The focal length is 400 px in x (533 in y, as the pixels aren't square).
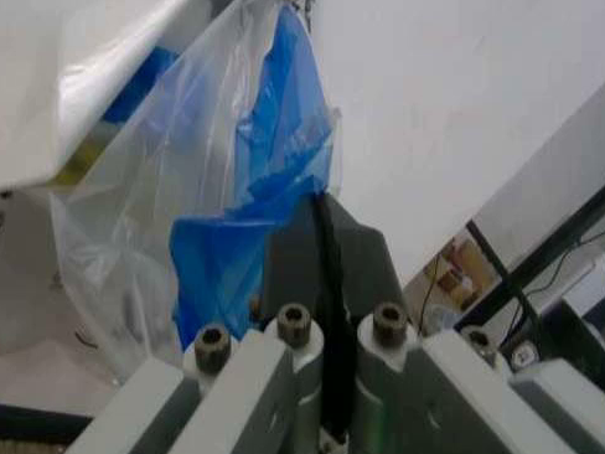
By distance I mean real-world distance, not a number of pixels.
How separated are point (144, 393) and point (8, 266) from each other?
34.8cm

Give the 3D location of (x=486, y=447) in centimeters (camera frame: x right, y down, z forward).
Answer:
(2.9, 2.6, 6.4)

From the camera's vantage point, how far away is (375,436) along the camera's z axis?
0.300ft

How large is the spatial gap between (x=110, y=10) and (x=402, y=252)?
504 millimetres

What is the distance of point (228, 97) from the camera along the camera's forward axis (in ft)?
1.037

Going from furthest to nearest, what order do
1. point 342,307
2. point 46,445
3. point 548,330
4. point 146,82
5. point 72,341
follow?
point 548,330
point 46,445
point 72,341
point 146,82
point 342,307

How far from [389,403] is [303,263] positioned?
0.114ft

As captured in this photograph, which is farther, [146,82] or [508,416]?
[146,82]

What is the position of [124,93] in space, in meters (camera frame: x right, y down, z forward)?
(-0.135, -0.076, 0.296)

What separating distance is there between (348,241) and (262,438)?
53 mm

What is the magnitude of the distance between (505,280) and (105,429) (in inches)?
51.49

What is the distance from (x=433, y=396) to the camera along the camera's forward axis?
7.4 centimetres

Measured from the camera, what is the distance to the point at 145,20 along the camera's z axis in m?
0.267

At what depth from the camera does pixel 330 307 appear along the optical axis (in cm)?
10.0

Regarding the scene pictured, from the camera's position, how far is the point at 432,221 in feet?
2.096

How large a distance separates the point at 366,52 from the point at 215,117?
18.9cm

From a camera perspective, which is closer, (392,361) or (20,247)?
(392,361)

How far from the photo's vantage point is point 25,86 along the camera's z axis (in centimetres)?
30.3

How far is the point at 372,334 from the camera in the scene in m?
0.088

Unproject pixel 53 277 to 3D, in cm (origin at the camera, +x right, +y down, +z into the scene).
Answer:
(-23.2, 3.5, 36.1)

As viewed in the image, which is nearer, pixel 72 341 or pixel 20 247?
pixel 20 247

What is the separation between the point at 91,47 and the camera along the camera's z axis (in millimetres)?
254

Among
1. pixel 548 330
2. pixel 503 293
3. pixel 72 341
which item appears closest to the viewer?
pixel 72 341
